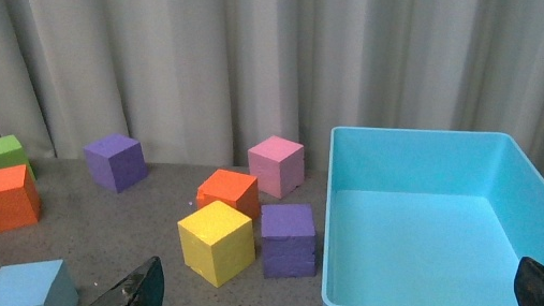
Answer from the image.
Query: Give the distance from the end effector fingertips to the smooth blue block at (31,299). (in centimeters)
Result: 38.2 centimeters
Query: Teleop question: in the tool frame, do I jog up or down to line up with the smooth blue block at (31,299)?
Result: down
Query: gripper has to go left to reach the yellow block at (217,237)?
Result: yes
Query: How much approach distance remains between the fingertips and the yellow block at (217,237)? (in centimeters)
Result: 27.7 centimeters
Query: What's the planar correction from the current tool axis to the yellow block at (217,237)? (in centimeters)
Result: 9.1 centimeters to the left, then 21.3 centimeters down
